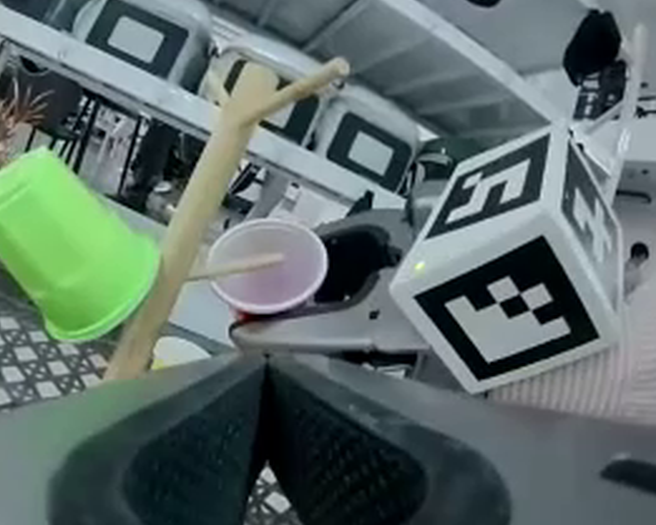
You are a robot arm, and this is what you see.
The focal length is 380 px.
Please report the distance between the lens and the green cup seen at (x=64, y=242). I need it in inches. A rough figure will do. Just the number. 5
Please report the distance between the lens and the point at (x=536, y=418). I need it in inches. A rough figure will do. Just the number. 3
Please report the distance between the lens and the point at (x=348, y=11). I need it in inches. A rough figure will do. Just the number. 32
